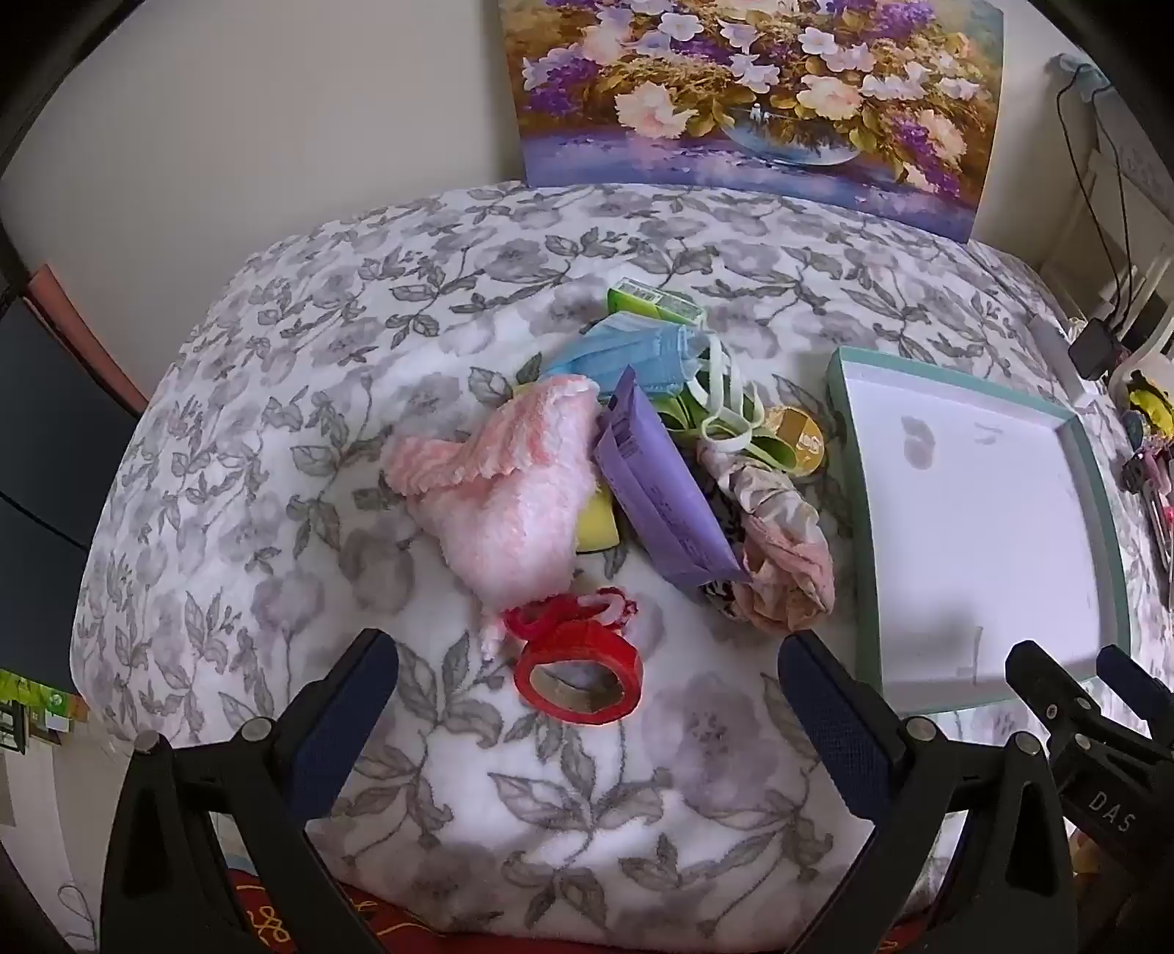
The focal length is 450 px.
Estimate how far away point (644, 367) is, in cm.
20.3
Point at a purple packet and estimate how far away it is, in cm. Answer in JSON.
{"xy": [637, 459], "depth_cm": 18.9}
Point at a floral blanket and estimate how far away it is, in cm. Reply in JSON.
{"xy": [254, 538], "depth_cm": 27.4}
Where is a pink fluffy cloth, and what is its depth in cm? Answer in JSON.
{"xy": [503, 498], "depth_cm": 19.2}
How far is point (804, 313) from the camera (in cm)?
31.4
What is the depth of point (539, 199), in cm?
42.9
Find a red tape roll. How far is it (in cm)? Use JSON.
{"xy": [577, 641], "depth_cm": 18.8}
